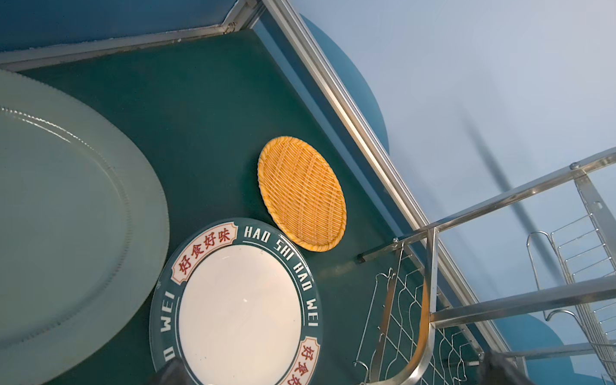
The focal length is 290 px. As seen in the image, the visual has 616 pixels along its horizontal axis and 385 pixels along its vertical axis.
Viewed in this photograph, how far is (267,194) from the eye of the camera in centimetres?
38.2

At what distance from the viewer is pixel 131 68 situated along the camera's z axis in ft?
1.108

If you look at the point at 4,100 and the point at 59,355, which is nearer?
the point at 59,355

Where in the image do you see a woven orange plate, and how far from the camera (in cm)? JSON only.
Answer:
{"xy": [302, 191], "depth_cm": 44.5}

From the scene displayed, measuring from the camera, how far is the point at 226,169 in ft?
1.219

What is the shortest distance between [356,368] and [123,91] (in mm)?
422

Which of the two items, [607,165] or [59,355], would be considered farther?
[607,165]

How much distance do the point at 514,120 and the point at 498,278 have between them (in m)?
0.339

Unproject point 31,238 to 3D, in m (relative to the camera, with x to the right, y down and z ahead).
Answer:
(-0.199, 0.031, 0.229)

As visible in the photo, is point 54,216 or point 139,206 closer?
point 54,216

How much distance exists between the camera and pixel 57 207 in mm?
244

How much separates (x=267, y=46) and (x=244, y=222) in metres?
0.333

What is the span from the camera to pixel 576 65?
0.367 meters

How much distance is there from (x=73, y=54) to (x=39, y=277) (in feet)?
0.674

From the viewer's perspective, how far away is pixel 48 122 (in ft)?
0.838

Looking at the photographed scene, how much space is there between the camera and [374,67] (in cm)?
48.6

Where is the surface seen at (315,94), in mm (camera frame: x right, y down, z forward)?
(16, -168, 533)

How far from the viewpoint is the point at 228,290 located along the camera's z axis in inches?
12.07

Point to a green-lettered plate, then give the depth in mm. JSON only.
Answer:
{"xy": [238, 318], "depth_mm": 303}
